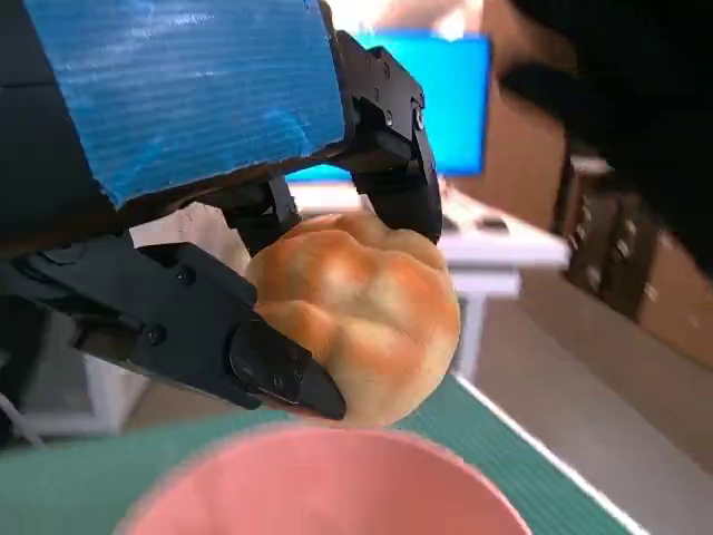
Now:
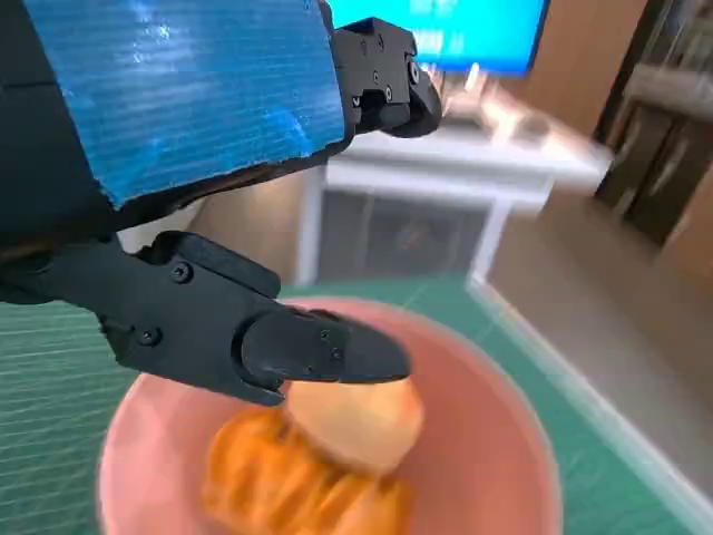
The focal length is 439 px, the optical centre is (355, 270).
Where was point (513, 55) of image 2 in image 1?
[464, 156]
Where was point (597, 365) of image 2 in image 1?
[599, 448]
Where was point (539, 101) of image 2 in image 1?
[494, 200]
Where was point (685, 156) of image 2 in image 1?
[637, 233]
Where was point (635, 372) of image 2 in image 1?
[639, 452]
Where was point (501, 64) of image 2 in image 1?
[457, 165]
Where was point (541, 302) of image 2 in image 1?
[531, 387]
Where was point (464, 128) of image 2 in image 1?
hidden
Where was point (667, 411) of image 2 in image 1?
[682, 493]
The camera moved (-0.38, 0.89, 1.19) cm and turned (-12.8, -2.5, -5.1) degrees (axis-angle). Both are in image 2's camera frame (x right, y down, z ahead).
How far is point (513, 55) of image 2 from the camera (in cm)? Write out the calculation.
In image 1: (464, 156)
Lens distortion: small
Without the rotation = (464, 156) rotated by (12.8, 2.5, 5.1) degrees = (511, 53)
Shift in x = 511 - 513 = -2 px, too small to triangulate
Estimated depth ~ 105.6 cm
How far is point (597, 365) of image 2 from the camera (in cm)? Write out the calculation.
In image 1: (599, 448)
Lens distortion: small
Without the rotation = (599, 448) rotated by (12.8, 2.5, 5.1) degrees = (595, 365)
Shift in x = 595 - 597 = -2 px, too small to triangulate
Estimated depth ~ 159.2 cm
